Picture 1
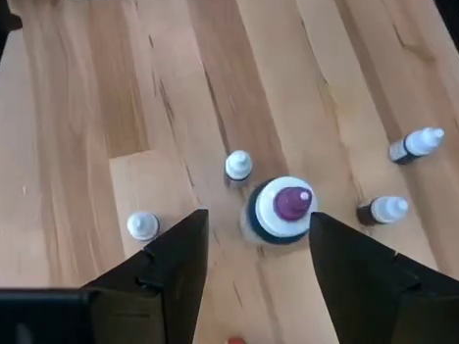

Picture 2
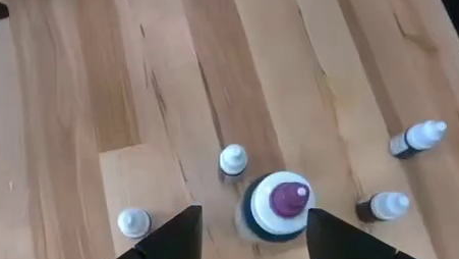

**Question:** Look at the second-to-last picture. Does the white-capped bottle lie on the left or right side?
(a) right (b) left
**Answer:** a

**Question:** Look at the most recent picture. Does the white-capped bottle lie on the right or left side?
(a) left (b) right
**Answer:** b

